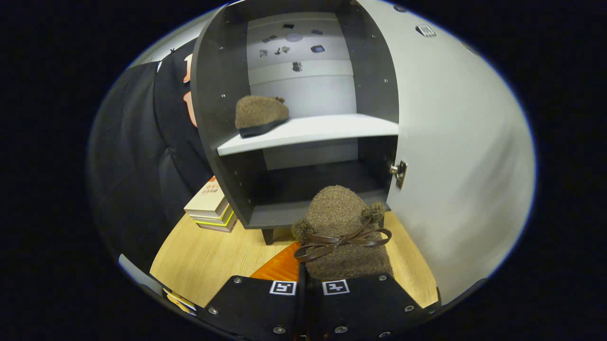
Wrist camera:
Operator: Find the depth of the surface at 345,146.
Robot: 50.6 centimeters
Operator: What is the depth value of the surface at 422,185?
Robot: 19.5 centimeters
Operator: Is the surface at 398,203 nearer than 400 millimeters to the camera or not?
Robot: yes
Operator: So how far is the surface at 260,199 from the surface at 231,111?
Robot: 26.0 centimeters
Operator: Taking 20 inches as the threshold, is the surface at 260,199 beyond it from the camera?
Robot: no
